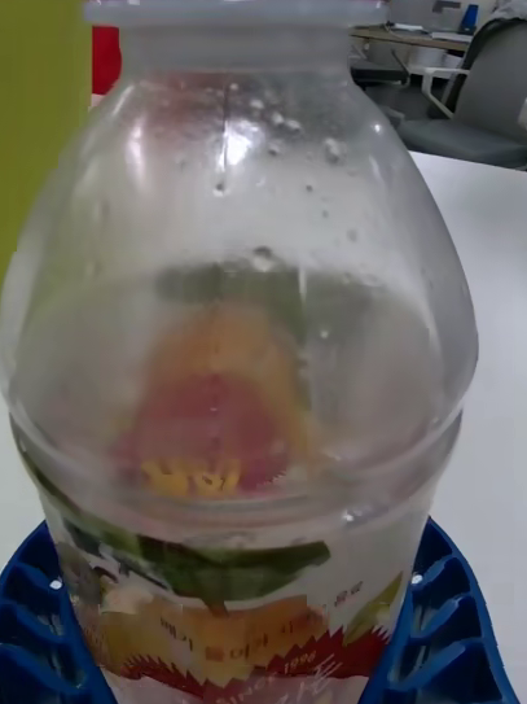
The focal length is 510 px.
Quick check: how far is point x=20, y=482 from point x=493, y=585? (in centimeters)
approximately 20.3 centimeters

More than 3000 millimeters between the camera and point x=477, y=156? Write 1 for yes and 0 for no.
0

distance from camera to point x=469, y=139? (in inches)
approximately 84.8 inches

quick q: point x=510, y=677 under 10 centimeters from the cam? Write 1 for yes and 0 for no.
0

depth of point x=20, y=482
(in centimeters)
approximately 22.0 centimeters

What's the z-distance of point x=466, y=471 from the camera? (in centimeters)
approximately 25.4 centimeters

